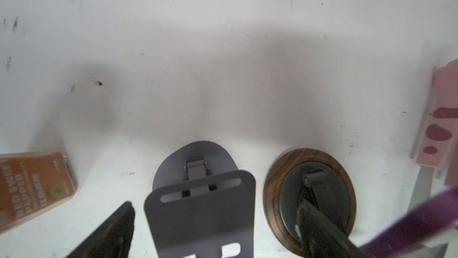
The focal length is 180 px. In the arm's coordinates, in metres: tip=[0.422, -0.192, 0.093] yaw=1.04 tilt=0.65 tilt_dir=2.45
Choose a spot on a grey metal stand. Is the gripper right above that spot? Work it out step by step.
Grey metal stand: at (197, 228)
Spot straight below the gripper: (212, 208)
Gap right in the image ≈ -0.007 m
Gap up in the image ≈ -0.012 m
Image right, in the arm's axes = (cos(yaw), sin(yaw)) = (cos(1.04), sin(1.04)) = (0.506, 0.862)
Image up, in the arm's axes = (-sin(yaw), cos(yaw)) = (-0.862, 0.506)
Move = gap right × image right + gap up × image up = -0.007 × (0.506, 0.862) + (-0.012) × (-0.862, 0.506) = (0.007, -0.012) m
New position = tip + move = (0.422, -0.192) + (0.007, -0.012) = (0.429, -0.204) m
Length of the move = √(0.007² + (-0.012)²) = 0.014 m
Lined up (within 0.02 m)? 0.014 < 0.02, so yes
